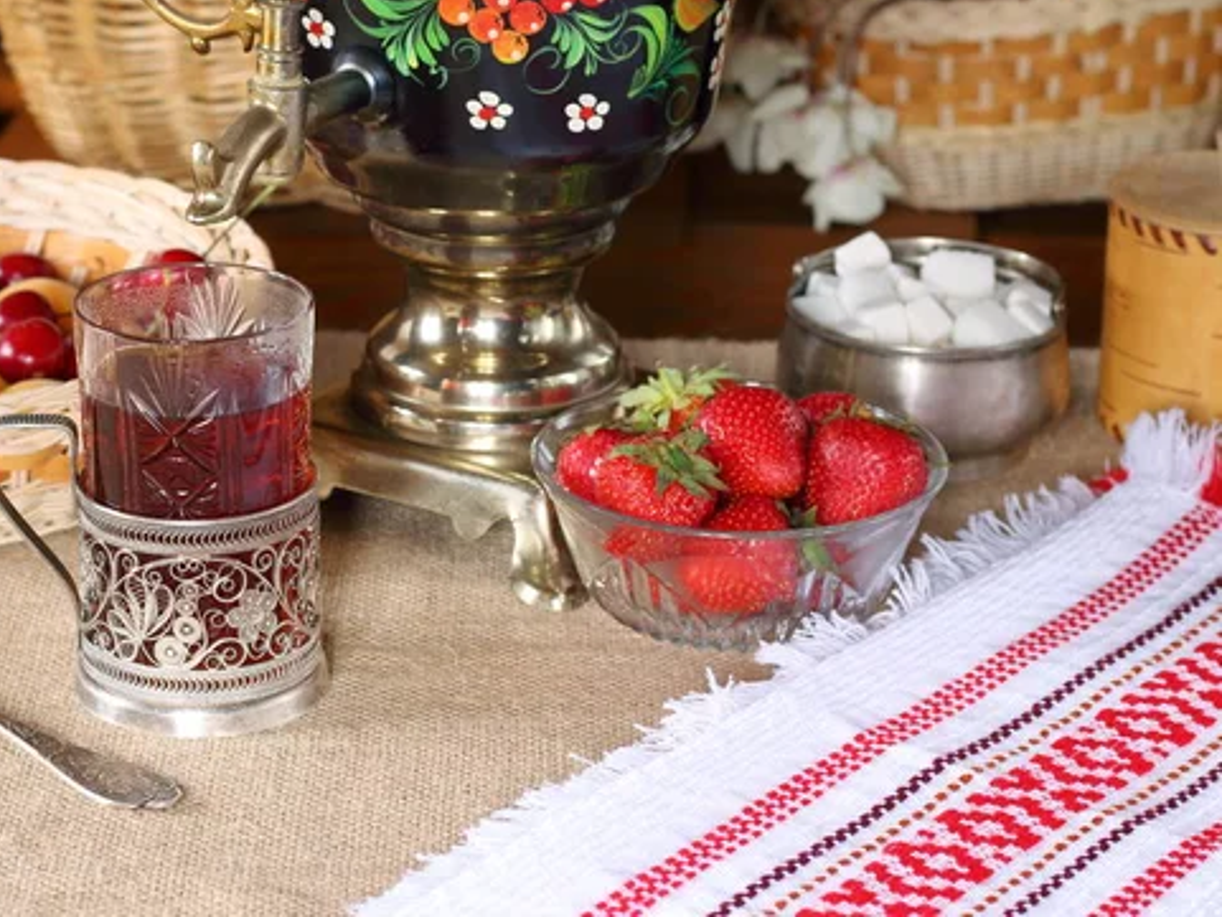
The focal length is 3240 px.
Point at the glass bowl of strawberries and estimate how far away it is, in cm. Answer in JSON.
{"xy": [738, 506], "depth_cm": 95.8}
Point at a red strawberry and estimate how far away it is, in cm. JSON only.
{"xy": [862, 471], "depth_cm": 96.3}
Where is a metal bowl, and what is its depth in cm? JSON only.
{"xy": [941, 377], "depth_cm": 107.7}
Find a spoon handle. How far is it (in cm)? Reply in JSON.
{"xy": [59, 753], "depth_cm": 92.6}
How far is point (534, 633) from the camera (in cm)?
100.2
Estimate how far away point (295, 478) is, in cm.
93.7
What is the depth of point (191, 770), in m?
0.925
